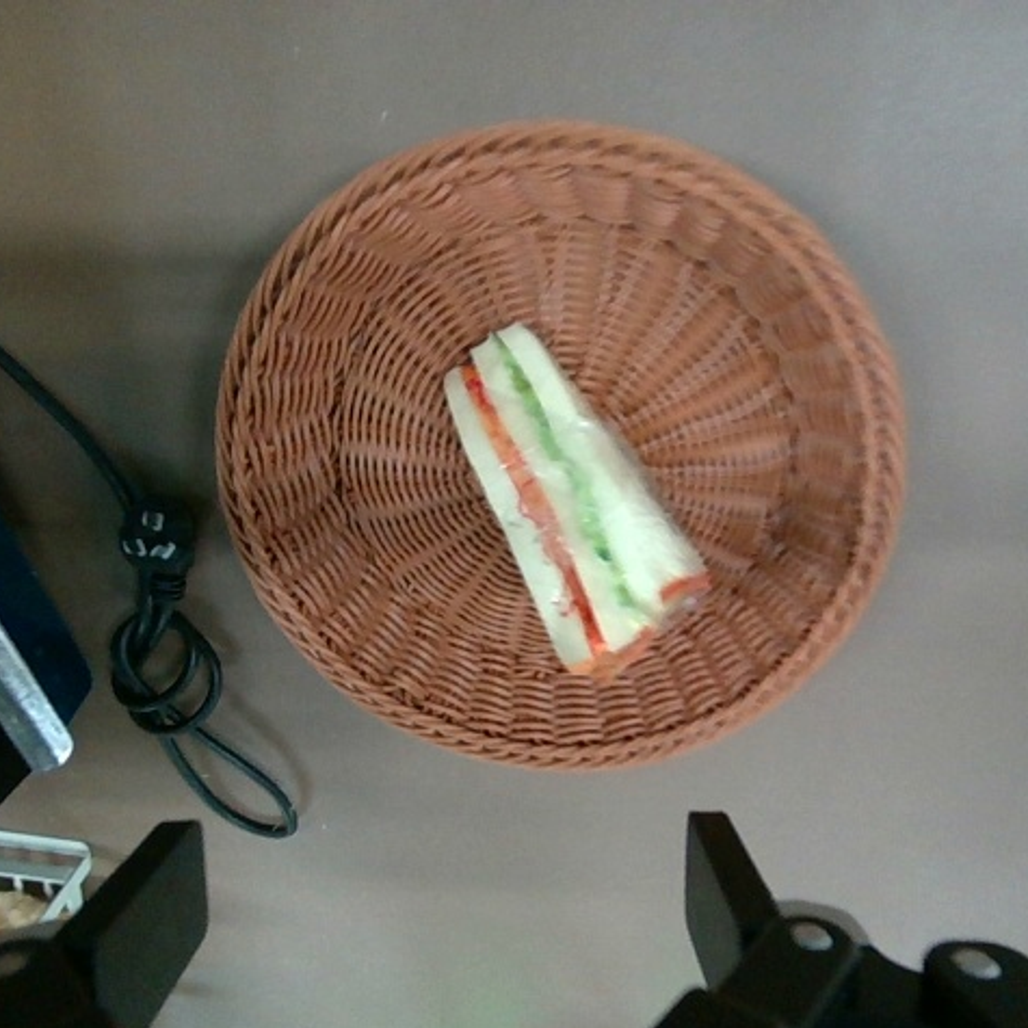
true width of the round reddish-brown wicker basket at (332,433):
11.4 in.
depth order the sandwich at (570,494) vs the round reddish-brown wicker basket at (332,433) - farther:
The round reddish-brown wicker basket.
